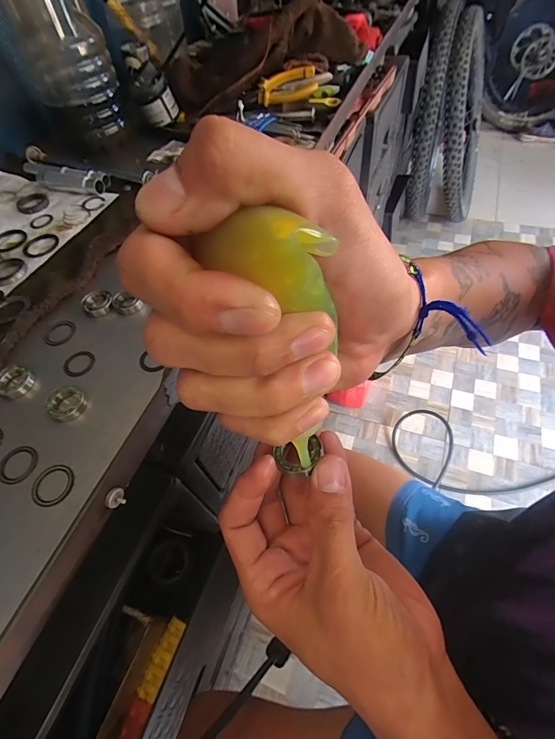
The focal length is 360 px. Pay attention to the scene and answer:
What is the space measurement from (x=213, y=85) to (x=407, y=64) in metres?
0.715

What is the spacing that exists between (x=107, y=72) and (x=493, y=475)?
1244 mm

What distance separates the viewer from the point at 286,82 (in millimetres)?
510

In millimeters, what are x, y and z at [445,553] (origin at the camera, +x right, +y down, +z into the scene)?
(221, 242, 477)

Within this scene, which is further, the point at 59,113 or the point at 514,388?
the point at 514,388

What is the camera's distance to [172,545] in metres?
0.415

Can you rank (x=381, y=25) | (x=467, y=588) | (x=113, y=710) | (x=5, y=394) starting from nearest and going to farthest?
(x=5, y=394), (x=113, y=710), (x=467, y=588), (x=381, y=25)

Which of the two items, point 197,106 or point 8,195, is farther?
point 197,106

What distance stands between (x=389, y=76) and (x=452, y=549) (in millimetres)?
929

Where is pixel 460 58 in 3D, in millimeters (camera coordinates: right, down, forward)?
(606, -1029, 1195)

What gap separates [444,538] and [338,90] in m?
0.650

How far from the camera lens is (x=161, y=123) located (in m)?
0.519

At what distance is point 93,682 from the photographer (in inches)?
12.77

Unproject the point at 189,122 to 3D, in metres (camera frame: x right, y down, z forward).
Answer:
(-0.127, -0.358, 0.525)

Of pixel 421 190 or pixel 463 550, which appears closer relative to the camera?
pixel 463 550

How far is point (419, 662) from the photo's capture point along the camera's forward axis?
17.0 cm

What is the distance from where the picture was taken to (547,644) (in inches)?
9.94

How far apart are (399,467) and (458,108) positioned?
1.241 m

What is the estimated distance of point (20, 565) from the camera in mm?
203

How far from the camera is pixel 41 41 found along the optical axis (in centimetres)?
42.8

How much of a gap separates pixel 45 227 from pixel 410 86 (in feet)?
3.568

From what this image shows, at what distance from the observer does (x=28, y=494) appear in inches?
8.98

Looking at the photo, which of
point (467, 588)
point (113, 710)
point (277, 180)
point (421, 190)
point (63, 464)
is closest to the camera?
point (277, 180)
